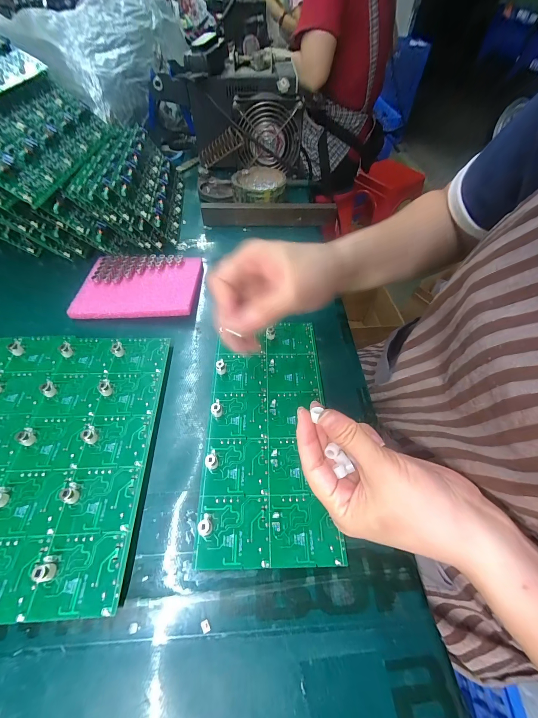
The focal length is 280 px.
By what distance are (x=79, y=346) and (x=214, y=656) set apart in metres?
0.29

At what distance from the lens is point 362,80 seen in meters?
0.85

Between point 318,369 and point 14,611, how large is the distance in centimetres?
28.2

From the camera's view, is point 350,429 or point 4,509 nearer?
point 350,429

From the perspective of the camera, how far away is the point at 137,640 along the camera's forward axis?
177 millimetres

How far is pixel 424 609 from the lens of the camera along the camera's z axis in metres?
0.19

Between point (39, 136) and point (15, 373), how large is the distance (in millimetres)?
294

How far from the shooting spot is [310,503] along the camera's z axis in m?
0.22

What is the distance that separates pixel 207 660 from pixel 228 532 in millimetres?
67

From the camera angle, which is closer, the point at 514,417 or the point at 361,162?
the point at 514,417

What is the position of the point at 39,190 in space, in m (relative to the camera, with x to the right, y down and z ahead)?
(-0.266, -0.195, 0.325)

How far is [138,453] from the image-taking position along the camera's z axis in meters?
0.24

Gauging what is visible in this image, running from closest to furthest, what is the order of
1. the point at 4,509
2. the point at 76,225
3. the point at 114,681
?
1. the point at 114,681
2. the point at 4,509
3. the point at 76,225

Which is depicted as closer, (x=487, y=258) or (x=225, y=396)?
(x=487, y=258)

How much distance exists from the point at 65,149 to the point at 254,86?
30.7cm

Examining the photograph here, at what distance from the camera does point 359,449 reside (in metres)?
0.18

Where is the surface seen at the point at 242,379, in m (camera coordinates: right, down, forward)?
(-0.026, 0.020, 0.282)

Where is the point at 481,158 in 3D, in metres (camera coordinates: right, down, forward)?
(0.189, -0.178, 0.249)

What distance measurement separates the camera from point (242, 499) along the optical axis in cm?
21.8

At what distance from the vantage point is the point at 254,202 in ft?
1.46

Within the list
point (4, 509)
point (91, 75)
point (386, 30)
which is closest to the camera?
point (4, 509)

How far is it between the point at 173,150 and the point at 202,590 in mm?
730

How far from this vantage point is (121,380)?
0.910ft
